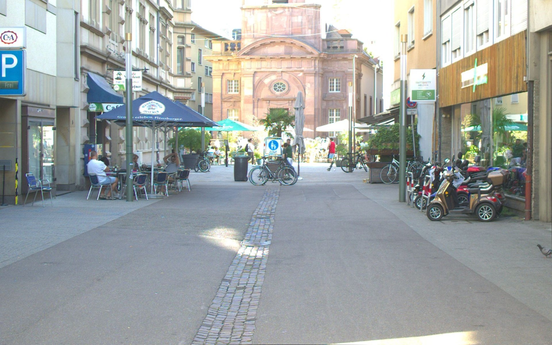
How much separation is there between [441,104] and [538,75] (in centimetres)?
1751

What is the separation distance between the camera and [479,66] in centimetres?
2575

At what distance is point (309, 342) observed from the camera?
7.86 meters

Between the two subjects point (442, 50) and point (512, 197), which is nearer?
point (512, 197)

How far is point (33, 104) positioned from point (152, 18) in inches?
812

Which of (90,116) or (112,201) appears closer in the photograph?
(112,201)

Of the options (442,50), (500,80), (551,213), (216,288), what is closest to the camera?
(216,288)

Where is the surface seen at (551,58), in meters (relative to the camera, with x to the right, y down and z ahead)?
(5.41, -2.14, 19.19)

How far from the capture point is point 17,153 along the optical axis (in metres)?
23.9

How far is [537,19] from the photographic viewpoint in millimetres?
19525

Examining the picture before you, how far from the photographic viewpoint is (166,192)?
29.8m

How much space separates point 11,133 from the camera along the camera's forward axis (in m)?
23.9

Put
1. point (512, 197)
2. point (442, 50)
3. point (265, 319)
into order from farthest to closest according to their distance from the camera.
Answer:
point (442, 50)
point (512, 197)
point (265, 319)

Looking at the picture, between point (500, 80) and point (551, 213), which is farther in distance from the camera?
point (500, 80)

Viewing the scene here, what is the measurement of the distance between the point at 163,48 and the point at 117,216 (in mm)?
28958

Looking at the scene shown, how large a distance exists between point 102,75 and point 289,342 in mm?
25522

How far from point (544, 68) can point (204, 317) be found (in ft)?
40.0

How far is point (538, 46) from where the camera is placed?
19.6 metres

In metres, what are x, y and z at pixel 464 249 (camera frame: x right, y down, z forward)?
(2.90, 1.23, 15.01)

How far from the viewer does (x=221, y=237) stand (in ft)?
56.1

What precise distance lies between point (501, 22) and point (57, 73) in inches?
470

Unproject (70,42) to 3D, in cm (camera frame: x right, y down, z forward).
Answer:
(-583, -360, 2815)

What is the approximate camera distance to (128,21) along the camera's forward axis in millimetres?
38010
